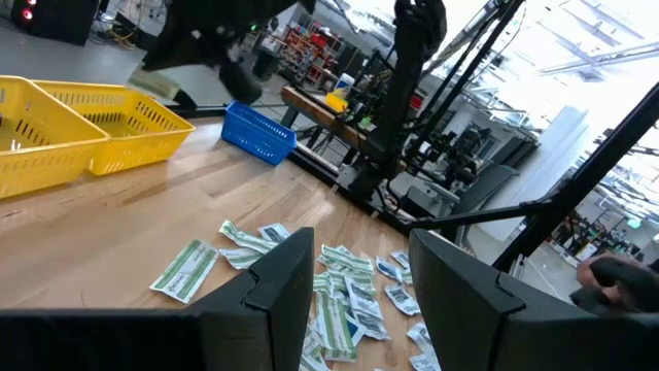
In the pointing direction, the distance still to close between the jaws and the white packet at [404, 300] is 314mm.
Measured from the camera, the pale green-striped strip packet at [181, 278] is 307mm away.
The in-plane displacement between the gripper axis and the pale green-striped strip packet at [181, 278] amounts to 149mm left and 127mm down.
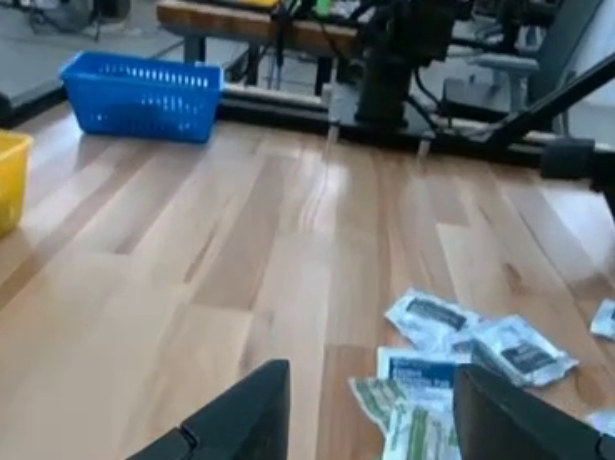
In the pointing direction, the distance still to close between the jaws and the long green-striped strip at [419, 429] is 121mm.
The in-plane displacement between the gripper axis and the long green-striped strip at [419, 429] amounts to 30mm right and 86mm down.
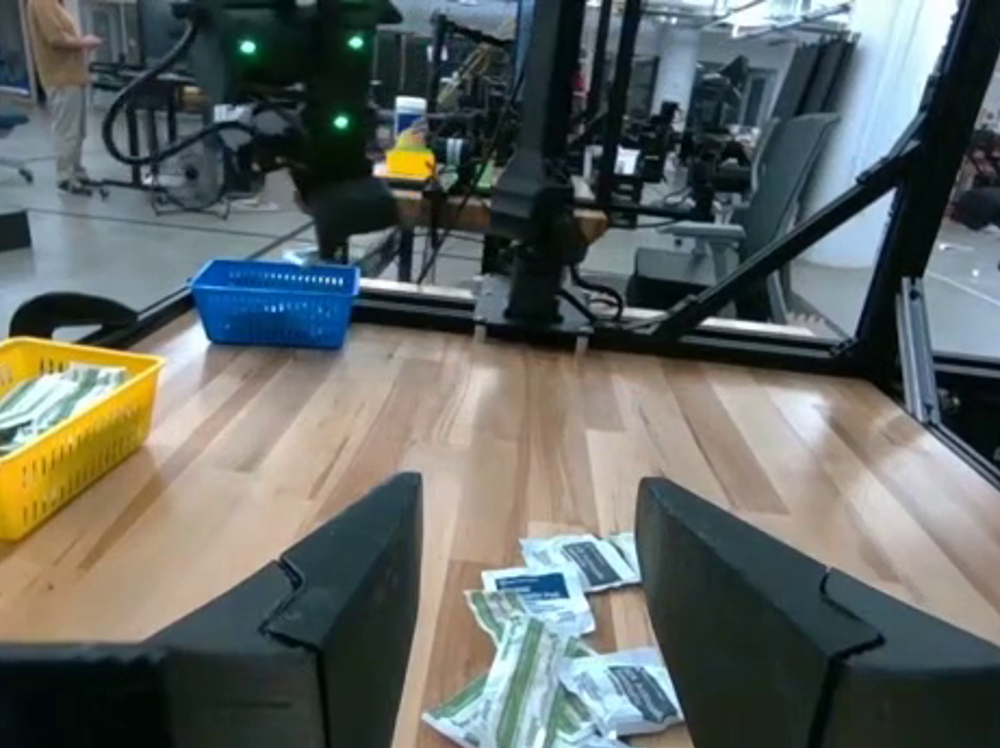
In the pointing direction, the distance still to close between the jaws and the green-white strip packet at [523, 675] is 154mm.
